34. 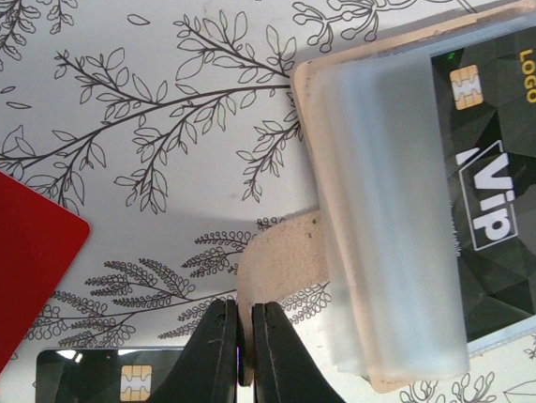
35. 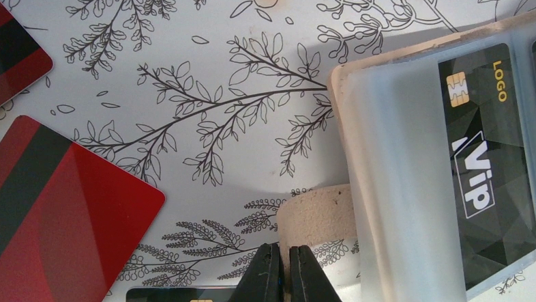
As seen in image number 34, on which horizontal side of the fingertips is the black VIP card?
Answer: right
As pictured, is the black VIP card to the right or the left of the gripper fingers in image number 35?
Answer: right
